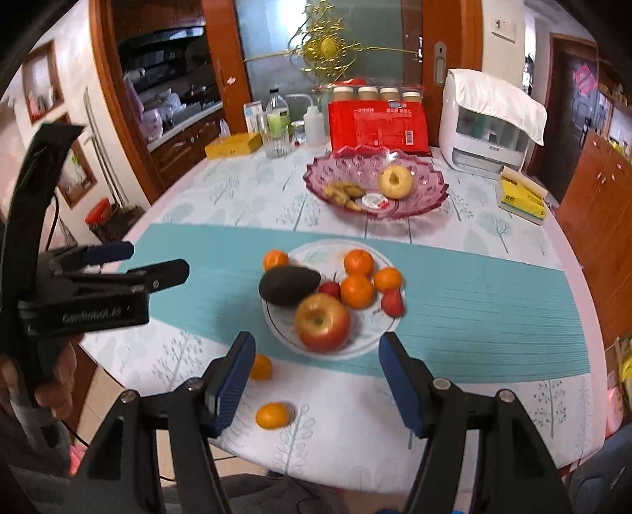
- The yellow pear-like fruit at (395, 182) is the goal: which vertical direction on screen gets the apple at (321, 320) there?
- up
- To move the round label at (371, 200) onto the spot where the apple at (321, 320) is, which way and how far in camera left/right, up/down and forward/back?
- left 10.7 cm, then down 19.9 cm, then back 20.5 cm
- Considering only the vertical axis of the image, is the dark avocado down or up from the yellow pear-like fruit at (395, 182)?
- down
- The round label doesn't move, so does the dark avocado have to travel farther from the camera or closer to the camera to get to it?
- farther
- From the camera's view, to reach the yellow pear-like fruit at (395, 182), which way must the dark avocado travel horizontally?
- right
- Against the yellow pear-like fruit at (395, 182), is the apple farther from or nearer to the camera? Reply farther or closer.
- closer
